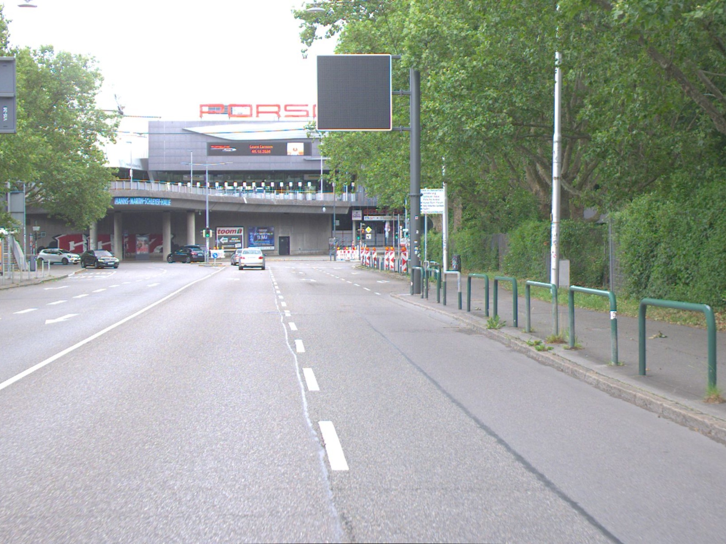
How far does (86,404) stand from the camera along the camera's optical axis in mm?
15193

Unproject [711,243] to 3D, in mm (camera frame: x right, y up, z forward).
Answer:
(6892, 554, 30749)

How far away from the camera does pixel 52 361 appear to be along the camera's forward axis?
830 inches

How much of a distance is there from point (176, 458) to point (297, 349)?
11.8 m

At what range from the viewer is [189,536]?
8.28m

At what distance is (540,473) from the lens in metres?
10.9

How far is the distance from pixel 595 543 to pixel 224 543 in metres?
1.95

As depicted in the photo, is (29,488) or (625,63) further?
(625,63)

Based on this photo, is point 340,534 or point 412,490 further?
point 412,490

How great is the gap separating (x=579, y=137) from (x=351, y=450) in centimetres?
3820

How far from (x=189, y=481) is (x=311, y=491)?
3.23 feet

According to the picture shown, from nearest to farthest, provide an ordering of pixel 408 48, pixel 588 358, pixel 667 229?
pixel 588 358, pixel 667 229, pixel 408 48

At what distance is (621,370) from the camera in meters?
18.9

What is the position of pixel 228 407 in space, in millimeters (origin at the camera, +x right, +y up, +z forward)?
(-1291, -1293, 14951)

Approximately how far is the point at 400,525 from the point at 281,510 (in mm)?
738

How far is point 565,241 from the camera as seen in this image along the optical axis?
174ft

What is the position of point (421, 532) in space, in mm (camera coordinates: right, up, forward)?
(319, -1409, 8459)

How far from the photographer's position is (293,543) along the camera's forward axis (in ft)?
26.7

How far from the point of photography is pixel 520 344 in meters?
25.1

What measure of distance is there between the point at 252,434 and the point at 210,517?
3.90m

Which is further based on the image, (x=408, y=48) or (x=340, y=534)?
(x=408, y=48)

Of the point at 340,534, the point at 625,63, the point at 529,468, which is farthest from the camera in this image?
the point at 625,63

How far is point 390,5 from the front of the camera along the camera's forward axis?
61.7 m
